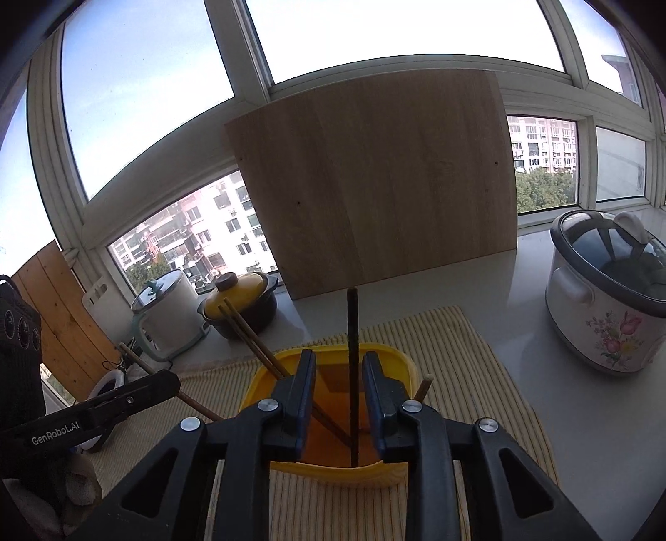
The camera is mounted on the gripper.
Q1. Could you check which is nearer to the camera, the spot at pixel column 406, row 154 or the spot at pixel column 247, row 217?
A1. The spot at pixel column 406, row 154

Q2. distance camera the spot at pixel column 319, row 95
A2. Roughly 35.8 cm

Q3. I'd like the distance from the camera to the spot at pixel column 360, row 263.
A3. Roughly 52.9 cm

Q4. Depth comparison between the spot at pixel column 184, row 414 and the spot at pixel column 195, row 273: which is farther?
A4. The spot at pixel column 195, row 273

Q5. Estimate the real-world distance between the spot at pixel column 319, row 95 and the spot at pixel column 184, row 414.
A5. Roughly 62.4 cm

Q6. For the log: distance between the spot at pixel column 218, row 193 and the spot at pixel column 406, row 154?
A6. Roughly 43.6 cm

